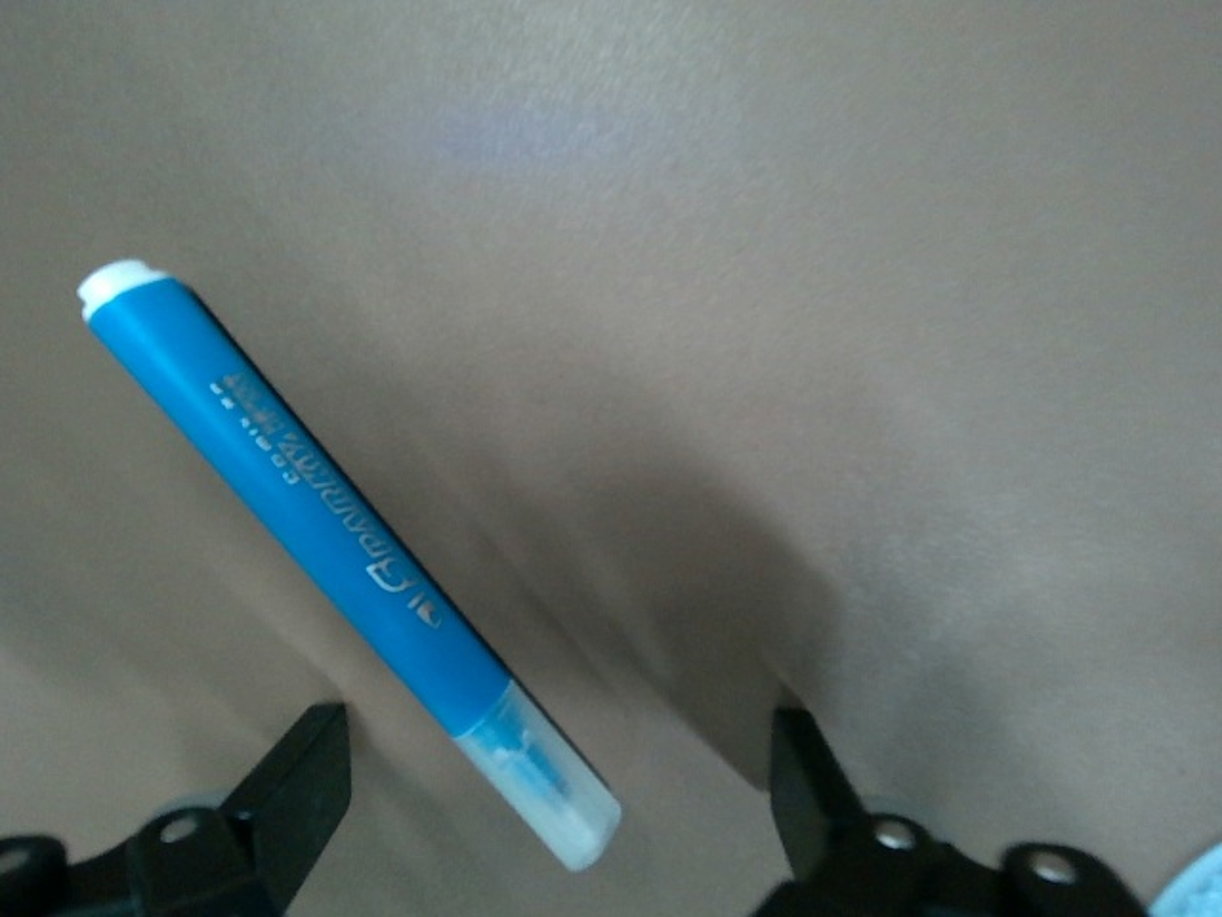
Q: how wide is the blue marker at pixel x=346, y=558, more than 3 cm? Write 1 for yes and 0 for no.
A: 0
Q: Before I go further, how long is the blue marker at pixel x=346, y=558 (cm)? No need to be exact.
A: 13
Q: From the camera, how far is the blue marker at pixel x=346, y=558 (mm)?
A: 127
